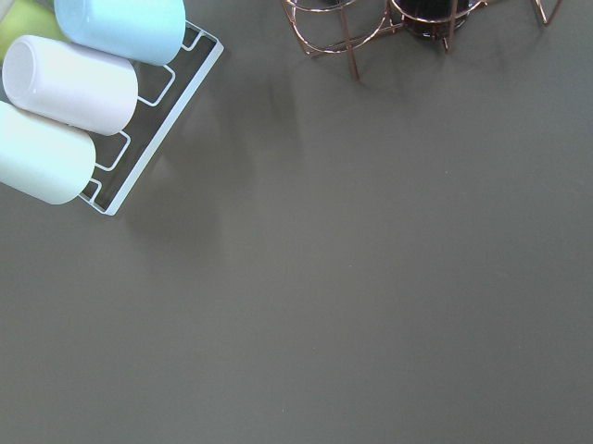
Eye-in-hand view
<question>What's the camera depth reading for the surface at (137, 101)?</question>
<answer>It's 49.1 cm away.</answer>
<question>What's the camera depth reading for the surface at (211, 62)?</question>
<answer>It's 47.7 cm away.</answer>
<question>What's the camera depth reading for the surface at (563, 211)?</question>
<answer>It's 36.7 cm away.</answer>
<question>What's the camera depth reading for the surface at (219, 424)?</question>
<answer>It's 41.6 cm away.</answer>
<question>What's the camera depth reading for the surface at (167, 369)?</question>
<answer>It's 43.8 cm away.</answer>
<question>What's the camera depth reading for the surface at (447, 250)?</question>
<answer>It's 38.6 cm away.</answer>
